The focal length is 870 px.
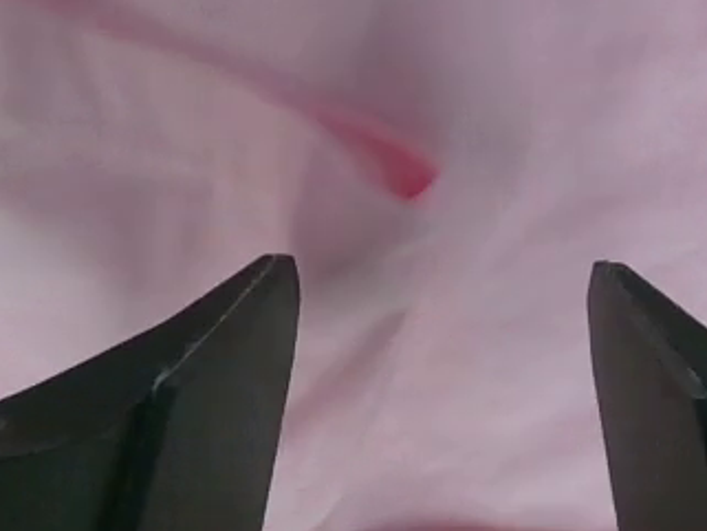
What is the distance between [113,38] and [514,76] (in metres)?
0.073

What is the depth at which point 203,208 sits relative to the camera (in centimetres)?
16.8

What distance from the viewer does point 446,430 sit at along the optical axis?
20.1 centimetres

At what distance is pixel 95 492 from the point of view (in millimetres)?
73

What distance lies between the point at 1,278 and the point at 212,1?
0.067m

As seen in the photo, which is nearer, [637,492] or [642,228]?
[637,492]

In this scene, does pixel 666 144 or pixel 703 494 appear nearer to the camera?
pixel 703 494

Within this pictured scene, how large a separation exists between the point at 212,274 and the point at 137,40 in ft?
0.158

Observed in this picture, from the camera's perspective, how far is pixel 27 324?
17.6cm

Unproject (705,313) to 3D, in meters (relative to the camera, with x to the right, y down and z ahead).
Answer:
(0.082, 0.011, 0.194)

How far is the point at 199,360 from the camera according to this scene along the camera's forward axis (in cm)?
9.9

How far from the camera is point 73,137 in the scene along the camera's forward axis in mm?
159

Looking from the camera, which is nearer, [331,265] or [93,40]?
[93,40]

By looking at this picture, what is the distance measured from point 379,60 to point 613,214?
6.1 centimetres

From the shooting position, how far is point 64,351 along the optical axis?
180 millimetres

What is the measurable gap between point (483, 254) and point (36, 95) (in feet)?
0.296

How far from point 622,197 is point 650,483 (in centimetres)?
8.7

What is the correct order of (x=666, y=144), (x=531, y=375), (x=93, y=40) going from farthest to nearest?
1. (x=531, y=375)
2. (x=666, y=144)
3. (x=93, y=40)

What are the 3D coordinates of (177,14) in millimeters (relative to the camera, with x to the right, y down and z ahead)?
(-30, -44, 150)

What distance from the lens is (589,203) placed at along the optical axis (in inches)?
6.96

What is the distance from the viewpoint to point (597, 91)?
0.164m

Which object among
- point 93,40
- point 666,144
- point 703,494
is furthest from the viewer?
point 666,144

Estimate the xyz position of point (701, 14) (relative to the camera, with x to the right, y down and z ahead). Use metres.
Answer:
(0.068, -0.049, 0.159)
